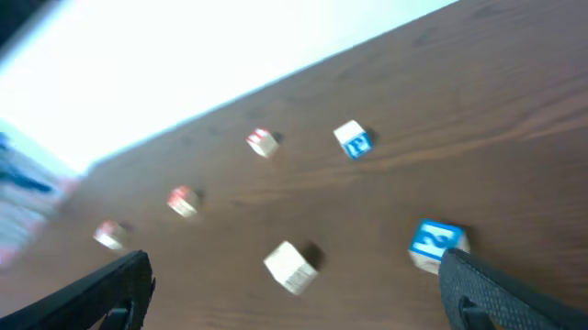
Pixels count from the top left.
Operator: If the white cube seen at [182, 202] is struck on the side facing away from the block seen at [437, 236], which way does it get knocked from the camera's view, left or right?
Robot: right
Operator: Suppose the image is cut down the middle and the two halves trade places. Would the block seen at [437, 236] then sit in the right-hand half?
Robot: no
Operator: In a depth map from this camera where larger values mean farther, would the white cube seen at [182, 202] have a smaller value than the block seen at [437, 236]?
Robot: no
